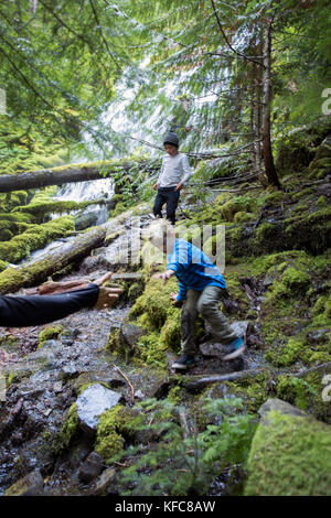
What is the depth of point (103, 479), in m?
1.94
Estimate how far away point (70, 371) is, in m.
3.59
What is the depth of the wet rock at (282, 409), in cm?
194.4
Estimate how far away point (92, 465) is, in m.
2.15
